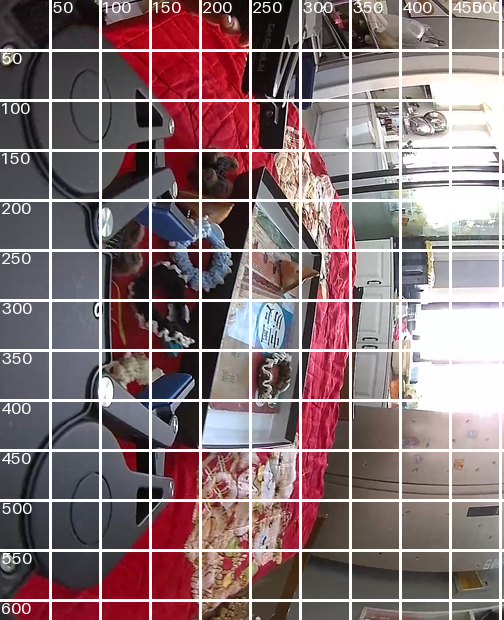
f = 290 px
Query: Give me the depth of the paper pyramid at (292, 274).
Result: 41 cm.
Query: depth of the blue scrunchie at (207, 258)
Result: 29 cm.
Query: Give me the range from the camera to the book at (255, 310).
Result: 37 cm.
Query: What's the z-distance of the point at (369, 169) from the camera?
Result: 229 cm.
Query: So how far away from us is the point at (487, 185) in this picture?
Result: 140 cm.
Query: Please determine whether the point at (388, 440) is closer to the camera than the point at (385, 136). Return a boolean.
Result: True
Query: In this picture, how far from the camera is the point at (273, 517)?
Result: 41 cm.
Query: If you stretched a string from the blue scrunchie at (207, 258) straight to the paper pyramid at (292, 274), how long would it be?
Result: 16 cm.
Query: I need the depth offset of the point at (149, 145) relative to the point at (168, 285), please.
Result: -16 cm.
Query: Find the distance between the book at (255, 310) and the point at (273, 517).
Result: 37 cm.
